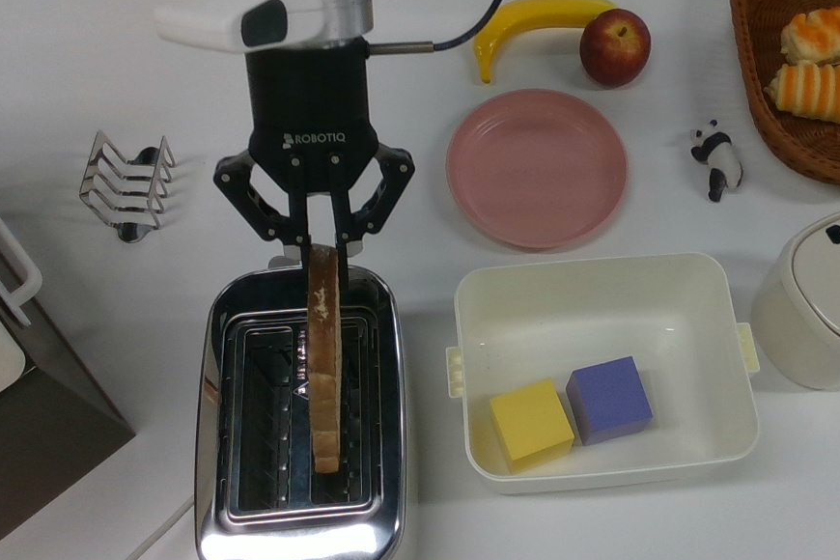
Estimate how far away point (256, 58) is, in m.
0.526
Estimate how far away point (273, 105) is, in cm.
53.3
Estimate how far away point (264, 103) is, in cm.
53.7
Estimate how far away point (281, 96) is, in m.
0.528
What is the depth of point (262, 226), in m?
0.582
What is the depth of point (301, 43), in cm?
52.0
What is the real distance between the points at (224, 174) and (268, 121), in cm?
5.3
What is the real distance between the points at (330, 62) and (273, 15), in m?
0.051
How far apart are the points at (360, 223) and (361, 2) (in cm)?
15.4
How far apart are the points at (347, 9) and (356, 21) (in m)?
0.011
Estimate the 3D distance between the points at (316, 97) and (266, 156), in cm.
6.3
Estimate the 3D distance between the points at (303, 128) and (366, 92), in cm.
5.2
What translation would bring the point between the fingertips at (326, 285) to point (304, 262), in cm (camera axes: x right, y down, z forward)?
-1.1, -1.7, -2.3
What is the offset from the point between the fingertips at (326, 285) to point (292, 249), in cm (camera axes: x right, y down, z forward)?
-1.9, -2.6, -2.4
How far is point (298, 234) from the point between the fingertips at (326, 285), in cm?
5.1
